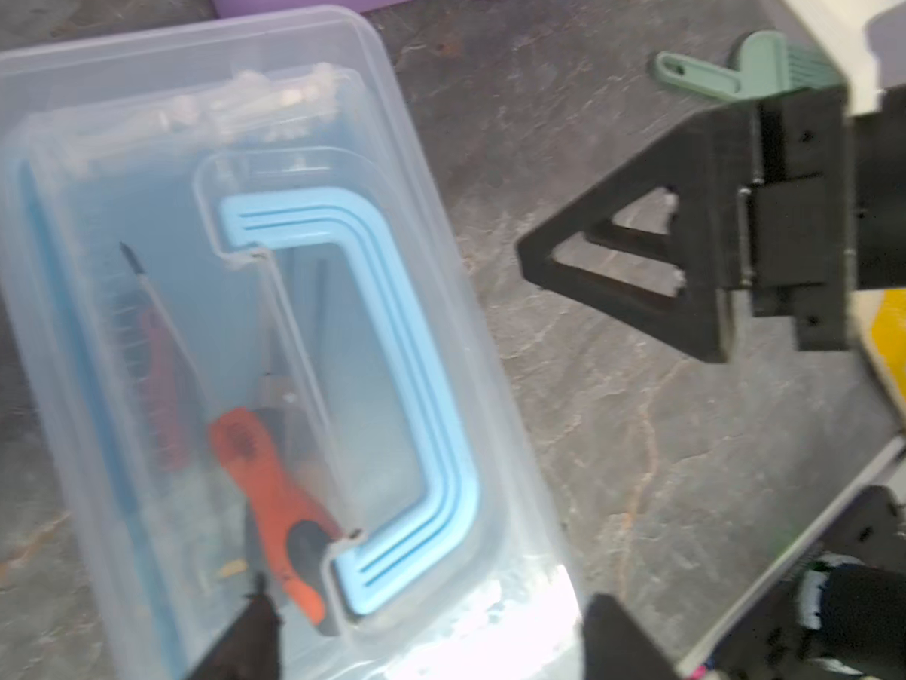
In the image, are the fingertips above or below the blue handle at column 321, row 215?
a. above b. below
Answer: b
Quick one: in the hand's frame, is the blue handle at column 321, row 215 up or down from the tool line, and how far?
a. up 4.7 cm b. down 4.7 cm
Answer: a
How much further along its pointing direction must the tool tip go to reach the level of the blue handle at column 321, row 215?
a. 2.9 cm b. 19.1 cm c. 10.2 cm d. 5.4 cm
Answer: c
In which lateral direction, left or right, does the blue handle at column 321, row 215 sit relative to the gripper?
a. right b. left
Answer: b
